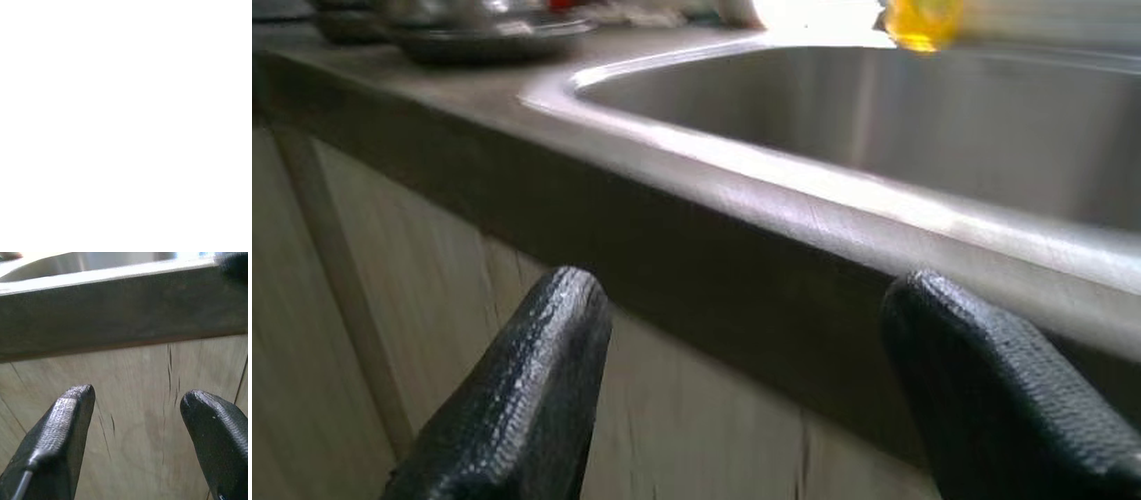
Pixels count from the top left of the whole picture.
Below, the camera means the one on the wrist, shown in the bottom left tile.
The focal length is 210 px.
**Identify whichever of the surface at (116, 284) and the cabinet doors near (165, 423) lies farther from the camera. Answer in a sentence.**
Checking the surface at (116, 284) against the cabinet doors near (165, 423), the farther from the camera turns out to be the cabinet doors near (165, 423).

**Could you tell me how far apart the cabinet doors near (165, 423) and the surface at (133, 307) really are? Answer in a sentence.**
The 3D distance between the cabinet doors near (165, 423) and the surface at (133, 307) comes to 225 millimeters.

**In the actual world, the surface at (116, 284) is how far from the surface at (68, 437)? Answer in a sentence.**
The 3D distance between the surface at (116, 284) and the surface at (68, 437) comes to 190 millimeters.

